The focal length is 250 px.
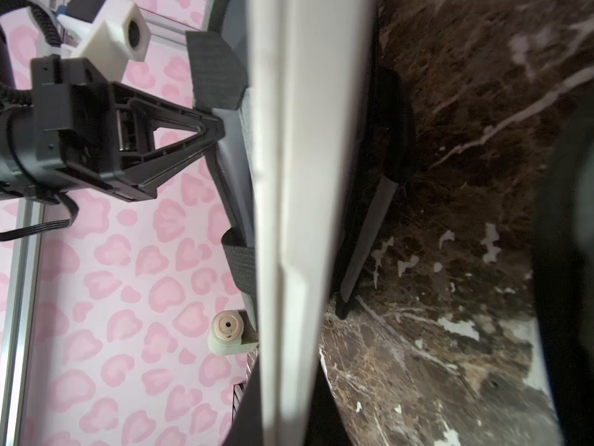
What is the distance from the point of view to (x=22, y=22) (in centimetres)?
42.6

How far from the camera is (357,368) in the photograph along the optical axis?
8.96 inches

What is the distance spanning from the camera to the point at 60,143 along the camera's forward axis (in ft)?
0.453

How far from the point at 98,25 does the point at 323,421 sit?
0.265 metres

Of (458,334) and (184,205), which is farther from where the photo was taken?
(184,205)

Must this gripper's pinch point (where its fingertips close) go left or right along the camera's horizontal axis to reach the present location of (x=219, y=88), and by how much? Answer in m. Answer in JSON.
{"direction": "left", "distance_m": 0.046}

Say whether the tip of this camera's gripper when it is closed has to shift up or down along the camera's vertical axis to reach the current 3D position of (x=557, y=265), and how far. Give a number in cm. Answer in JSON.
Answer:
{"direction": "up", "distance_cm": 3.3}

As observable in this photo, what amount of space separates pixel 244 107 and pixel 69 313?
536 mm

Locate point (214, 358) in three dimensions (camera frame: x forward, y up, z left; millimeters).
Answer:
(563, -291, 192)

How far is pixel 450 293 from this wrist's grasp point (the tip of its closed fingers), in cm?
12.1

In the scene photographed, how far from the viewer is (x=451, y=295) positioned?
161 mm

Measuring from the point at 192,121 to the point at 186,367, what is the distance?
0.532m

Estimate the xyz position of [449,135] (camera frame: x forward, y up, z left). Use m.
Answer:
(0.170, 0.054, -0.099)

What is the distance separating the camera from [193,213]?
55.5 centimetres

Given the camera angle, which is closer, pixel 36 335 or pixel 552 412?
pixel 552 412

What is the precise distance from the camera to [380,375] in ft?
0.673

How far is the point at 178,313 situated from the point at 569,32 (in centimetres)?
62.6

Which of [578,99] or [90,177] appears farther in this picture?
[90,177]

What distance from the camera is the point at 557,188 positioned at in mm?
123

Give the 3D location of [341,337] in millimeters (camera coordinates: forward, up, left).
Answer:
(250, -106, -43)

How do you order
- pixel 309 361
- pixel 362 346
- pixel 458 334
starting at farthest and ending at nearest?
pixel 362 346
pixel 458 334
pixel 309 361

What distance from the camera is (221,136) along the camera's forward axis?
0.196m

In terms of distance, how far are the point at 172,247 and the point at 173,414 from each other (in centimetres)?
33.7

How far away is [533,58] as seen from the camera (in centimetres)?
13.4

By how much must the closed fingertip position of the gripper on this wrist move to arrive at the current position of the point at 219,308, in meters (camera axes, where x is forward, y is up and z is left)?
(0.478, -0.135, 0.177)

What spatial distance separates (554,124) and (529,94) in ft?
0.066

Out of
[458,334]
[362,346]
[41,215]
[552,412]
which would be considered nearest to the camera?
[552,412]
